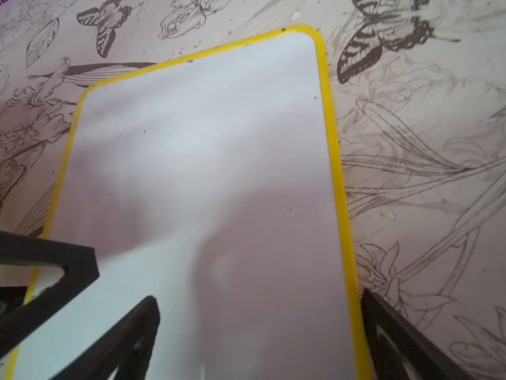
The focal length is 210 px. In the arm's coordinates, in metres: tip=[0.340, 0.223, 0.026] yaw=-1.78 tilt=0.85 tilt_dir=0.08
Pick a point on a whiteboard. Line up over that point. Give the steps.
Whiteboard: pixel (202, 177)
Spot straight below the gripper: (269, 303)
Offset right in the picture: about -0.044 m
Offset up in the picture: about 0.067 m
Picture right, in the arm's axes = (cos(yaw), sin(yaw)) = (cos(-1.78), sin(-1.78)) = (-0.208, -0.978)
Picture up, in the arm's axes = (-sin(yaw), cos(yaw)) = (0.978, -0.208)
Move = offset right * picture right + offset up * picture up = -0.044 * (-0.208, -0.978) + 0.067 * (0.978, -0.208) = (0.075, 0.029) m
Target = tip + move = (0.340, 0.223) + (0.075, 0.029) = (0.415, 0.252) m
Distance to move = sqrt(0.075^2 + 0.029^2) = 0.080 m
Lined up to begin with (within 0.02 m)? 0.080 >= 0.02, so no
